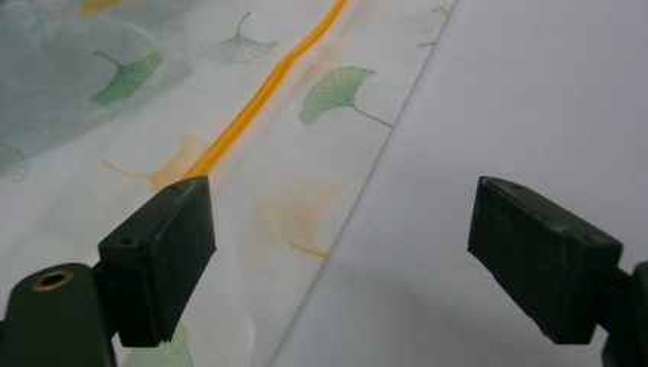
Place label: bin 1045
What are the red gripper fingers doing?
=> The fingers are black, and they're open.
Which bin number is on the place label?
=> Bin 1045
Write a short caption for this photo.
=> An open gripper hovers over a translucent patterned pouch on a plain pale surface.
So which is further, the spot at pixel column 340, row 38 or the spot at pixel column 541, row 240?
=> the spot at pixel column 340, row 38
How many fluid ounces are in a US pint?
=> 16 fluid ounces
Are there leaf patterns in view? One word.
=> Yes
